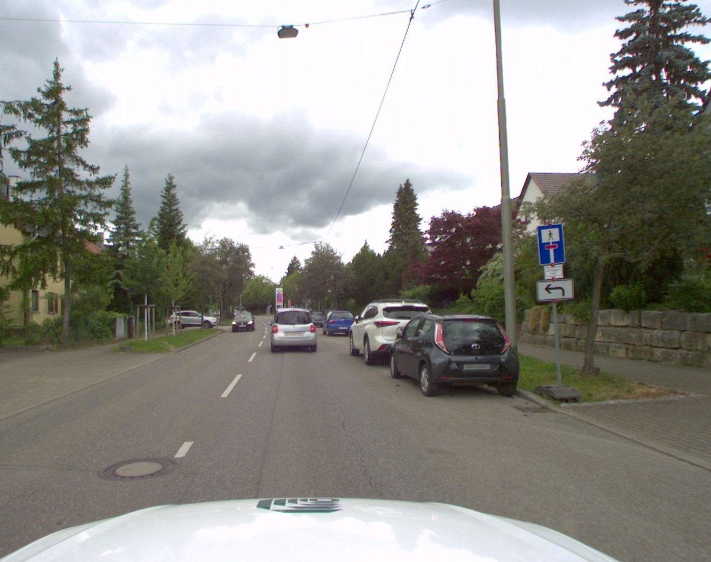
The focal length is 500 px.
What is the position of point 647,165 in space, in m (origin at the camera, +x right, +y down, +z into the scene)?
(5.28, -2.07, 10.25)

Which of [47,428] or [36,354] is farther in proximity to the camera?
[36,354]

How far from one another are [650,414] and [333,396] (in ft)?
15.2

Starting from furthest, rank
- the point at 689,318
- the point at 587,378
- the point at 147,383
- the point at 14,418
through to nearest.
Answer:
the point at 689,318
the point at 147,383
the point at 587,378
the point at 14,418

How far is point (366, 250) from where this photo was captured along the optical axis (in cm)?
6123

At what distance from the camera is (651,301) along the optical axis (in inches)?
540

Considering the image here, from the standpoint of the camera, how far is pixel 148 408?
26.3 ft

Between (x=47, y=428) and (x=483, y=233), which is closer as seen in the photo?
(x=47, y=428)

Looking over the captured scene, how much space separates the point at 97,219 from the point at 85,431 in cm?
1710

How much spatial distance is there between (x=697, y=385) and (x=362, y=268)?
41.3m

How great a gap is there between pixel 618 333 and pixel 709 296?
2664mm

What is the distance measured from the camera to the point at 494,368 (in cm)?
891

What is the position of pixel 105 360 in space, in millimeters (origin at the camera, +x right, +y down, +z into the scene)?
(-8380, 2620, 15812)

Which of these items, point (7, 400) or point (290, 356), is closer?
point (7, 400)

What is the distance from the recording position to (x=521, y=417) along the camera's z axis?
7.45m

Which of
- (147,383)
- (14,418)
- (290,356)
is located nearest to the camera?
(14,418)

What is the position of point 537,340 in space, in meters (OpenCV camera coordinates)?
(6.16, 2.06, 18.45)

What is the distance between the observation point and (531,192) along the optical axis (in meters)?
49.2

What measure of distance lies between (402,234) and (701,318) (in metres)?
52.7

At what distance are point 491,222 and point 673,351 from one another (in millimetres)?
15268

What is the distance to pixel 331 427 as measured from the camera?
6.60 metres

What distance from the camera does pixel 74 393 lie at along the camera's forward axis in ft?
31.5

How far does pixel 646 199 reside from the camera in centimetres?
1047
